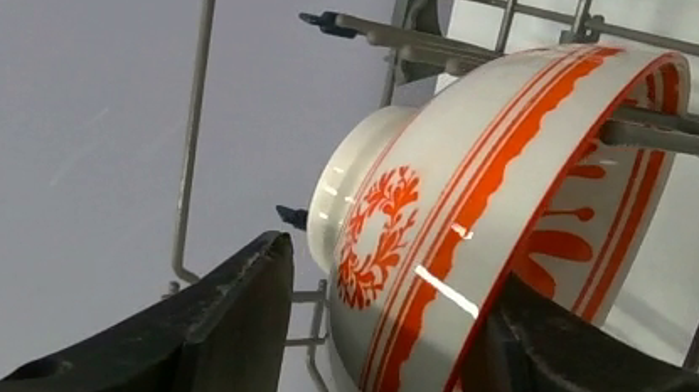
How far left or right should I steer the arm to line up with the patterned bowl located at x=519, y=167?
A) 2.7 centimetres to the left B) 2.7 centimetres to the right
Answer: B)
